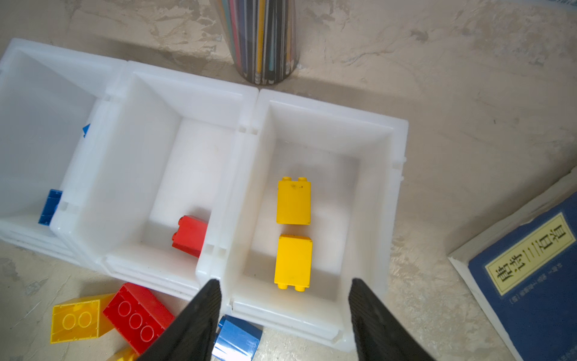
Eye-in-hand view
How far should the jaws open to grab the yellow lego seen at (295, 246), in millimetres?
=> Looks like 32 mm.
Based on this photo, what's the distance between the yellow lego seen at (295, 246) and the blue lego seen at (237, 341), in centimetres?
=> Straight line: 10.5 cm.
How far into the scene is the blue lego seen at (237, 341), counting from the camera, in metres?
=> Roughly 0.195 m.
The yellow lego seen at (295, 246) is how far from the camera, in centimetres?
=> Roughly 18.7 cm.
